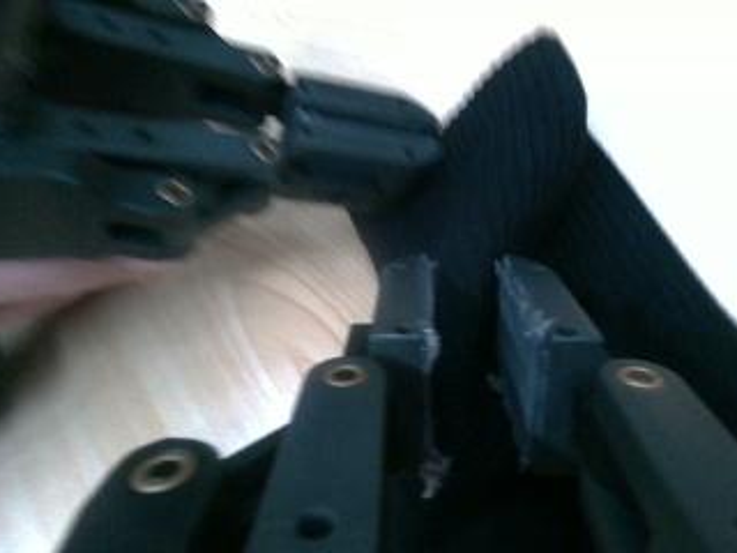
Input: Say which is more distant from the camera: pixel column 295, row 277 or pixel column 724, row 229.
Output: Of the two, pixel column 295, row 277 and pixel column 724, row 229, the farther is pixel column 295, row 277.
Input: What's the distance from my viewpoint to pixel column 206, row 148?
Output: The range from the camera to pixel column 206, row 148 is 10.7 centimetres.
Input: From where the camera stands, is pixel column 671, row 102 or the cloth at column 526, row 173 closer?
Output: Pixel column 671, row 102 and the cloth at column 526, row 173 differ in depth, and the closer of them is the cloth at column 526, row 173.
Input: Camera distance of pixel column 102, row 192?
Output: The picture puts pixel column 102, row 192 at a depth of 9.5 centimetres.
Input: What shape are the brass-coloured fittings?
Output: Round, like rings
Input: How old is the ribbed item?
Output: Can't tell from the photo
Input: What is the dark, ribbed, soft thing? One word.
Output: Fabric
